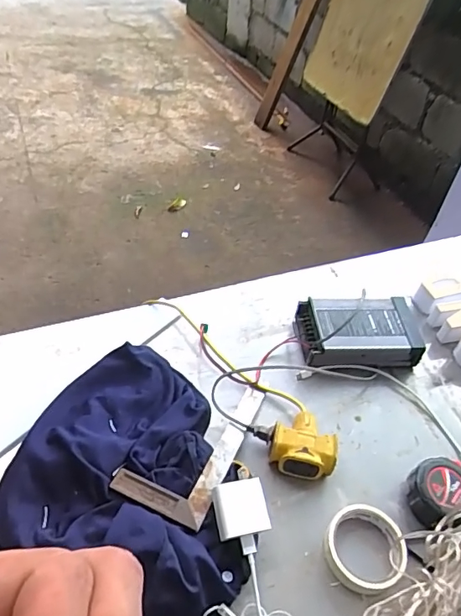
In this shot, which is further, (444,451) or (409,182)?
(409,182)

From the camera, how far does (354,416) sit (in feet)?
2.328

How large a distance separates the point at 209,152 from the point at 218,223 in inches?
25.07

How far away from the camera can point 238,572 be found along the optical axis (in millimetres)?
536

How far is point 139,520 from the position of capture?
1.763 feet

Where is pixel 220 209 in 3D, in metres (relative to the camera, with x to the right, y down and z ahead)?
(-0.051, -0.483, 2.393)

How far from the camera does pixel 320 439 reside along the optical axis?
0.630m

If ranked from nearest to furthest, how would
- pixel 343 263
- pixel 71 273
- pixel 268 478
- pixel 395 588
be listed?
pixel 395 588 → pixel 268 478 → pixel 343 263 → pixel 71 273

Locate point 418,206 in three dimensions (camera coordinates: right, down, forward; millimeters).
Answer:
(917, -492, 2380)

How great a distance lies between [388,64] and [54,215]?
1617mm

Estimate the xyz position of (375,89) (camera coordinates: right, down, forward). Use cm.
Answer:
(61.9, -93.0, 207.9)

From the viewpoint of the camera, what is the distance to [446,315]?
81.0 centimetres

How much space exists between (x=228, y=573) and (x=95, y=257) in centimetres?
173.4

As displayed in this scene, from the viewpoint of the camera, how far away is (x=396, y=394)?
0.737 metres

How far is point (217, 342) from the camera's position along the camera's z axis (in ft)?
2.557

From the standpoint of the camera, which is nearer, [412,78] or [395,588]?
[395,588]

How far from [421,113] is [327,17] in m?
0.648

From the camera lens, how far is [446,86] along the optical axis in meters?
2.024

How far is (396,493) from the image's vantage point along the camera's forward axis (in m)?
0.621

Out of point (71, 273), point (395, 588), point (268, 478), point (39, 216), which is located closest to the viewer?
point (395, 588)

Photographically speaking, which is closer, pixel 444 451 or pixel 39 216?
pixel 444 451

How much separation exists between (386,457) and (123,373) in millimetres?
378

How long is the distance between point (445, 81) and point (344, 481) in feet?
6.455
